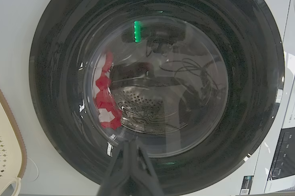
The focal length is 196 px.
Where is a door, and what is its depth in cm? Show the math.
Pixel: (59, 70)
Edges: (29, 84), (282, 84)
Apparent size = 282 - 29 = 253 px
Actual size ≈ 43.1 cm
Distance = focal length · actual size / apparent size = 196 · 43.1 / 253 = 33.4 cm
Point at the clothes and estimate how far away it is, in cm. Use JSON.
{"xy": [106, 98], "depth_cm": 44.3}
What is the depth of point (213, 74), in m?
0.37
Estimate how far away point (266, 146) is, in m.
0.42
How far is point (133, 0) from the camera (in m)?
0.31
